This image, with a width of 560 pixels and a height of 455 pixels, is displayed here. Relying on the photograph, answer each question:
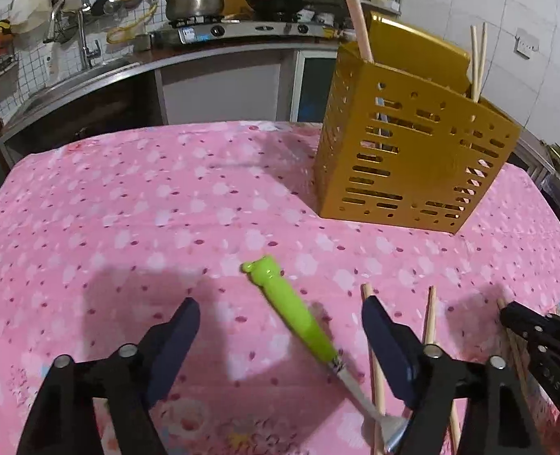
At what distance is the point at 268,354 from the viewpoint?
133 millimetres

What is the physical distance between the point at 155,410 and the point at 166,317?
60 millimetres

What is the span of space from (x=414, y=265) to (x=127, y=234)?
0.766 ft

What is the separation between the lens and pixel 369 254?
18.7cm

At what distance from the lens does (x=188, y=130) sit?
27.9 centimetres

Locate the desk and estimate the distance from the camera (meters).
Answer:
[116,203], 0.195 meters

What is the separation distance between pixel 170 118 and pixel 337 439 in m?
0.990

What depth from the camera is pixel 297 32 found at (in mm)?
877

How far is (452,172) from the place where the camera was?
0.531ft

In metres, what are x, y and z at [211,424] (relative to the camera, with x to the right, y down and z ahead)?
(-0.037, 0.106, 0.102)

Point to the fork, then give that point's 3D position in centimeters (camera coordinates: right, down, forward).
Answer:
(300, 322), at (1.2, 5.5, 13.9)

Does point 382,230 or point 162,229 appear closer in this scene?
point 162,229

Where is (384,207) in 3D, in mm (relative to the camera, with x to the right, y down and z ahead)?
(86, -17, 196)

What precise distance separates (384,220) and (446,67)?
0.161 metres

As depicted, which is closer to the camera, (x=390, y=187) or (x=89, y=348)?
(x=89, y=348)

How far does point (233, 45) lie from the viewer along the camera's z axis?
2.388ft

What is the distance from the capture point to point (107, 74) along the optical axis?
0.532 metres

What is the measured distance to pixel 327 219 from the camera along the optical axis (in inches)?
8.19

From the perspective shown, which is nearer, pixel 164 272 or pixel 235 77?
pixel 164 272
